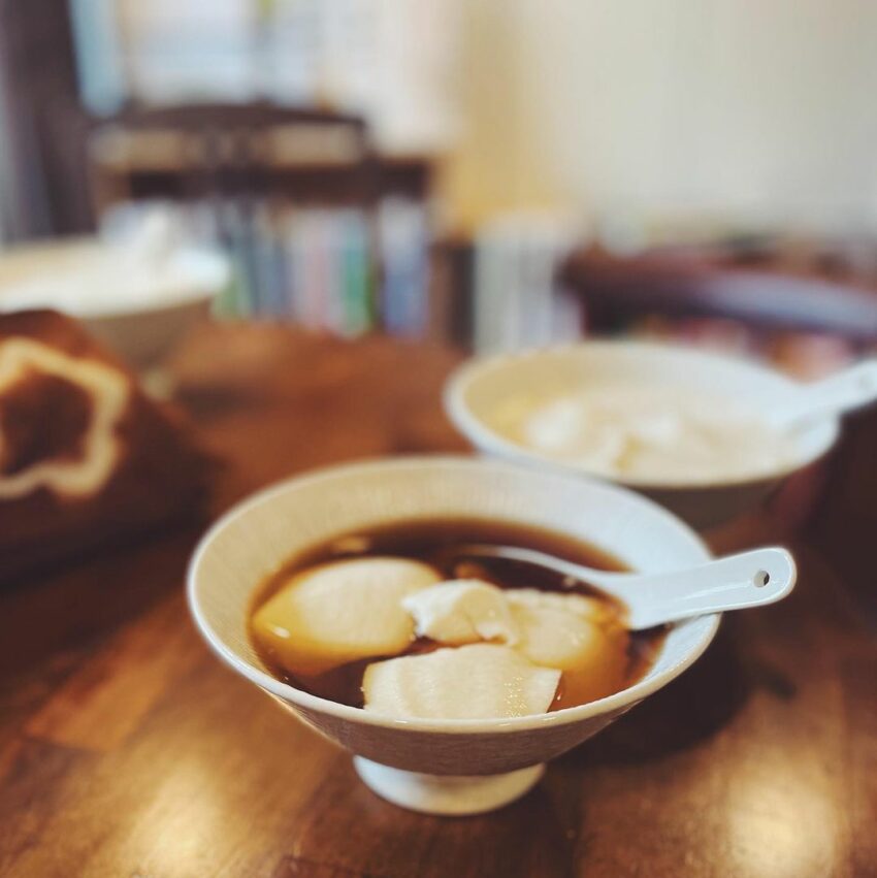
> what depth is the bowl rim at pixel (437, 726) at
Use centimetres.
Estimated at 31.7 centimetres.
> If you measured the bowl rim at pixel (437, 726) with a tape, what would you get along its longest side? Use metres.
0.135 metres, roughly.
